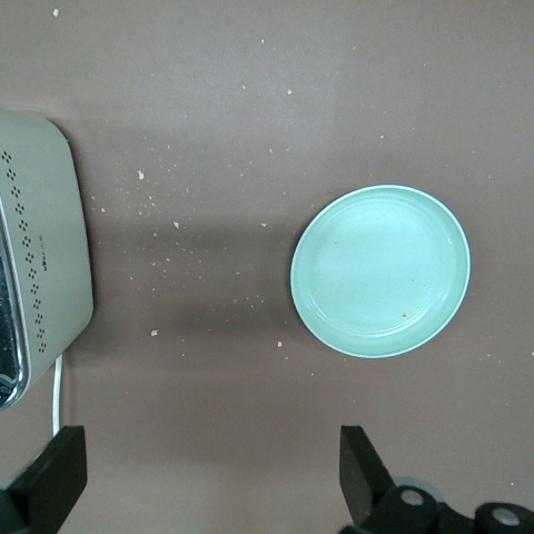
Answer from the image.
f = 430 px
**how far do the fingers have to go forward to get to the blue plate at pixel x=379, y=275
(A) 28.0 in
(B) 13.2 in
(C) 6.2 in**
(B) 13.2 in

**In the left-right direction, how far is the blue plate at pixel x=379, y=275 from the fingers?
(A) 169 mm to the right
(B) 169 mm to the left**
(A) 169 mm to the right

